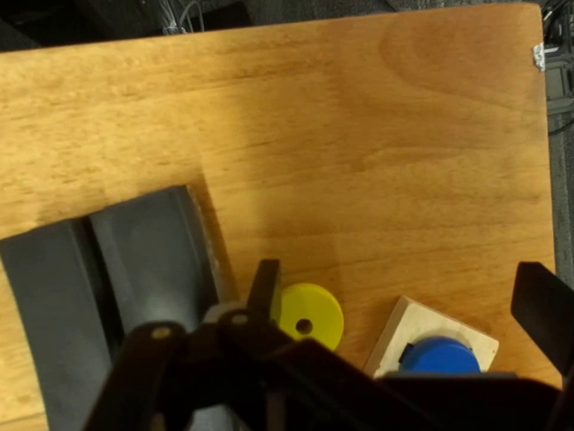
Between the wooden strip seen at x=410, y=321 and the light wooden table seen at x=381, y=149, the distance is 8 cm.
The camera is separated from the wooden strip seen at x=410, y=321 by 20 cm.
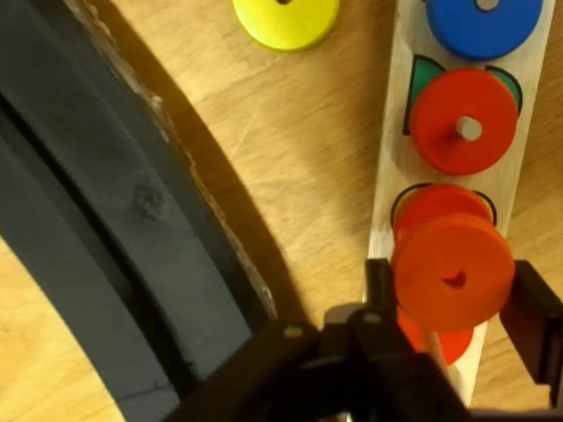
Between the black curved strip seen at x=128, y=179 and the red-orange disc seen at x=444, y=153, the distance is 11 cm.
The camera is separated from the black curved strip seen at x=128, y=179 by 18 cm.
